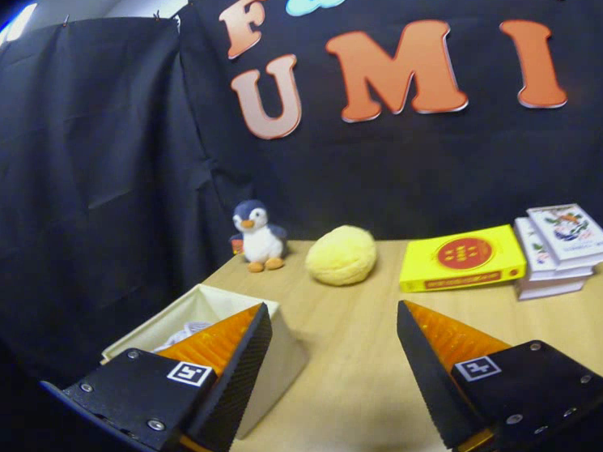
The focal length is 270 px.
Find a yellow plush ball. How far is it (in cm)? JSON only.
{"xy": [341, 254], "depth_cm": 58.2}
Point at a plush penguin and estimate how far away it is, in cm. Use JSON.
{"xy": [262, 236], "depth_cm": 73.6}
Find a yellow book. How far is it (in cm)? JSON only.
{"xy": [474, 258], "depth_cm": 50.7}
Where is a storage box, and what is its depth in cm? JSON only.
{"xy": [209, 303], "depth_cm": 41.7}
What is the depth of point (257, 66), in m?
0.822
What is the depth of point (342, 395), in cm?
31.0
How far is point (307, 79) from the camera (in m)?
0.775
